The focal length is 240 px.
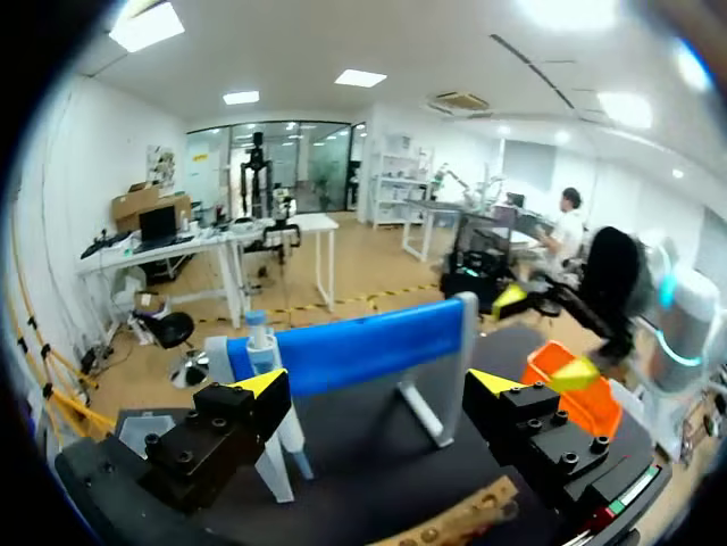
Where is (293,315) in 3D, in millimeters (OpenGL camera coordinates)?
(-676, -263, -1925)

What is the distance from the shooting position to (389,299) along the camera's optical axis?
227.6 centimetres

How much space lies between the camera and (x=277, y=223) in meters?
1.52

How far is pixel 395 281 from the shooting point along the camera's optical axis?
2.63 m

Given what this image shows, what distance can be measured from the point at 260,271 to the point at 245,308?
94.2 centimetres

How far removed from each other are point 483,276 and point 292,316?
5.137ft

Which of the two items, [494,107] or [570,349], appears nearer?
[570,349]

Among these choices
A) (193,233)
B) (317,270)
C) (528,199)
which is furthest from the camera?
(528,199)

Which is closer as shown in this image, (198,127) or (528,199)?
(198,127)

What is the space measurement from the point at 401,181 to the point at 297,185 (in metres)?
2.45

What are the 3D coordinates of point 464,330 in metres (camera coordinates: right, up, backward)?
(0.112, -0.058, -0.284)

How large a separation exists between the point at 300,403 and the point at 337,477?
0.17 metres

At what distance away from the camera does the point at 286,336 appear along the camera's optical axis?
206 mm

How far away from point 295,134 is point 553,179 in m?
5.91

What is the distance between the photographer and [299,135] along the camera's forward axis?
14.906 feet

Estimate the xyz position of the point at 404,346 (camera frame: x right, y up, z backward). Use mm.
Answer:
(32, -67, -252)

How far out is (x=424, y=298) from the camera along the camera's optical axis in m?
2.35

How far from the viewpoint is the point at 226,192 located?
4418 millimetres

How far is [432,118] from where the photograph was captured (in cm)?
416.7

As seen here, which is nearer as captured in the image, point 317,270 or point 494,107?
point 317,270

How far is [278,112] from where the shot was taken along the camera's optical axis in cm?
404.9

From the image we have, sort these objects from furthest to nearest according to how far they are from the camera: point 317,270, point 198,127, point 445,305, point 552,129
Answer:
point 198,127, point 552,129, point 317,270, point 445,305

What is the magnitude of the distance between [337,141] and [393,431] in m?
5.91
